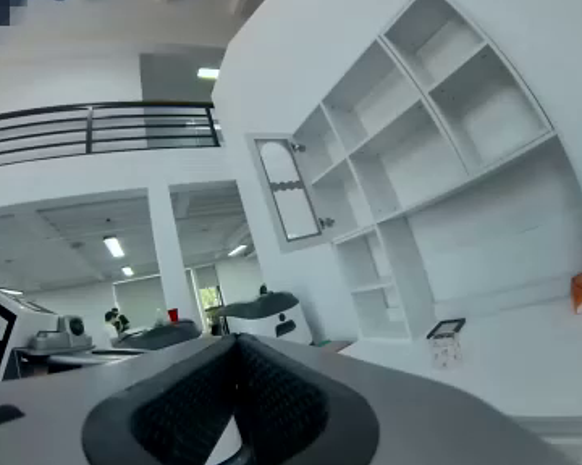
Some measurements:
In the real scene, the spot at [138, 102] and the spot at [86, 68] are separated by 1.08 meters, point to point.
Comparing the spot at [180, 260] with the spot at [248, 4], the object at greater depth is the spot at [248, 4].
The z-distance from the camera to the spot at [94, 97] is 2.14 meters.
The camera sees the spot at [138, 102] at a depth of 2.35 meters.
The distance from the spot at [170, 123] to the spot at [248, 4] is 2.81 meters.
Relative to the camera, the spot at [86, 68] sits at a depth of 2.15 meters.
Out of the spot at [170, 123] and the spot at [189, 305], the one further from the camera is the spot at [170, 123].
